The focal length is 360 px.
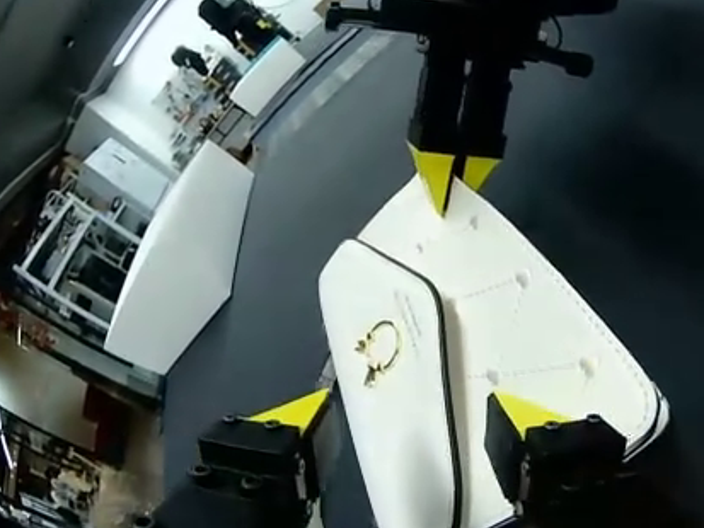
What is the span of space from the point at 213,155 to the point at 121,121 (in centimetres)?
516.0

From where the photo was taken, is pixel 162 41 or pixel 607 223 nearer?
pixel 607 223

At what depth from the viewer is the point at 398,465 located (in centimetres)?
14.0

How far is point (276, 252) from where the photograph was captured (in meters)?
0.483

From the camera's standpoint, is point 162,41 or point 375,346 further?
point 162,41

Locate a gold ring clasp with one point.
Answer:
[377, 351]

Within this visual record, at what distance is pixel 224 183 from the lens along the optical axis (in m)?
0.705

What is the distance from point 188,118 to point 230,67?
0.963 m

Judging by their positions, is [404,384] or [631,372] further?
[404,384]

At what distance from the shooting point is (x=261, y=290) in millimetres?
463

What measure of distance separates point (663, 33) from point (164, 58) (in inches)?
223.60

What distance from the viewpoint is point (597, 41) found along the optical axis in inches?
9.43

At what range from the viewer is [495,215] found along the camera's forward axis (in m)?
0.163

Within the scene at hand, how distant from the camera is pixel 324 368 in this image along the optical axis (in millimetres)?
294

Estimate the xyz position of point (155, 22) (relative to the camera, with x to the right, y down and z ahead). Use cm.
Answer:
(-295.8, -335.6, 371.7)

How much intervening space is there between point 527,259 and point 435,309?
1.91 inches

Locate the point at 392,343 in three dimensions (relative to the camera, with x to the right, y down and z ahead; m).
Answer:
(0.020, 0.040, 0.177)

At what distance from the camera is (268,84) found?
4.529 feet
